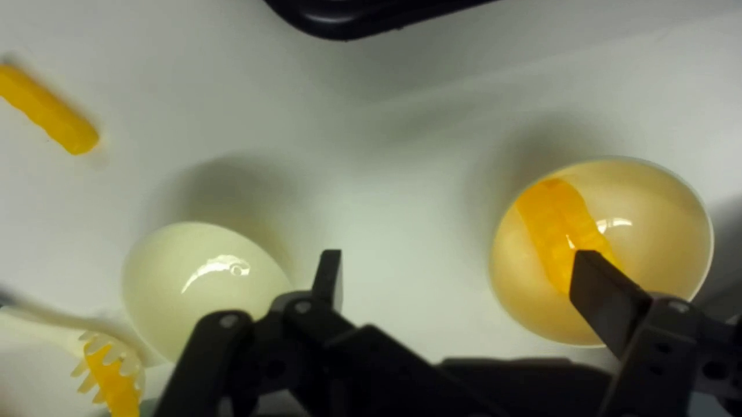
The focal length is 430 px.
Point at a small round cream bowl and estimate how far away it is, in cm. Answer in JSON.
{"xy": [655, 232], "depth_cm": 17.8}
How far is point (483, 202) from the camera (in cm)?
20.0
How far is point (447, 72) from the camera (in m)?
0.180
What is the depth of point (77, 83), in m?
0.198
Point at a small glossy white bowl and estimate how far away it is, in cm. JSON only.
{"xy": [196, 272], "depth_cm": 22.3}
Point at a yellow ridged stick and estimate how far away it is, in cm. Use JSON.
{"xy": [48, 110], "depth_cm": 19.7}
